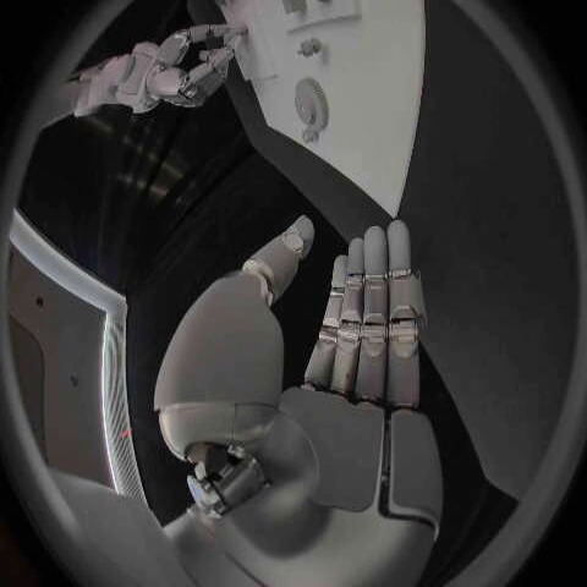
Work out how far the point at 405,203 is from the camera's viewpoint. 14.5 cm
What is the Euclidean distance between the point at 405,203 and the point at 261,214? 112.0 cm
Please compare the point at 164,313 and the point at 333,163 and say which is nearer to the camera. the point at 333,163
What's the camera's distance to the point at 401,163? 11.5 cm
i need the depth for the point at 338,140 16.9 cm
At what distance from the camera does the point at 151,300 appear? 107.0 cm
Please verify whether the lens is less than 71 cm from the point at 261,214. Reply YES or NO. NO
